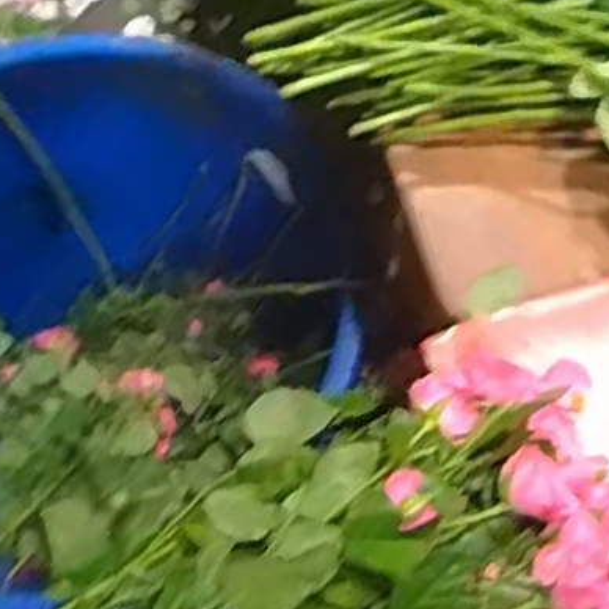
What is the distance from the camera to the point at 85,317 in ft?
3.904

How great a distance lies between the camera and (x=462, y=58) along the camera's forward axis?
1.796ft

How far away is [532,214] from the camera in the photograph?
0.558 m

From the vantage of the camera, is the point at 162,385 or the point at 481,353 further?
the point at 162,385

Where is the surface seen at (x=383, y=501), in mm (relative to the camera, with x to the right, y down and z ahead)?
(36, 89, 454)

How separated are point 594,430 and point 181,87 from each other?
627 mm

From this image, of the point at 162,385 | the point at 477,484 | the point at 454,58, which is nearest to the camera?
the point at 477,484

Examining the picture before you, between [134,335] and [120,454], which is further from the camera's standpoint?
[134,335]

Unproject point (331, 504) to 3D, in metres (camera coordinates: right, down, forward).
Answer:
(0.014, 0.098, 0.498)

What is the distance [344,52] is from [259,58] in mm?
48

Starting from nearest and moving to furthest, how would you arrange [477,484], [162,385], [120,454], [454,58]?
[477,484] → [454,58] → [120,454] → [162,385]

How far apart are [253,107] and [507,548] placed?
652mm

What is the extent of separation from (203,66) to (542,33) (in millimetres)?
497

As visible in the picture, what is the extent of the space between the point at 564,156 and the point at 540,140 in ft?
0.057

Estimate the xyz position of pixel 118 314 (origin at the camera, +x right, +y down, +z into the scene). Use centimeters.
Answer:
(-20.7, 1.0, 116.0)

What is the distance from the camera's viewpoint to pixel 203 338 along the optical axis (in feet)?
3.621

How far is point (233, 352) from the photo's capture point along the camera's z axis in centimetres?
106.7

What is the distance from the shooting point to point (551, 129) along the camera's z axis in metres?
0.584

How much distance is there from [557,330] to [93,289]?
762 mm

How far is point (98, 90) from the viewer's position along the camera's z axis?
3.191ft

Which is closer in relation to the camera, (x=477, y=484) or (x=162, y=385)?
(x=477, y=484)

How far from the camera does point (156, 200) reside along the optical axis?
108.4cm

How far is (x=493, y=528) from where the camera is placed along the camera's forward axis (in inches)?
18.13
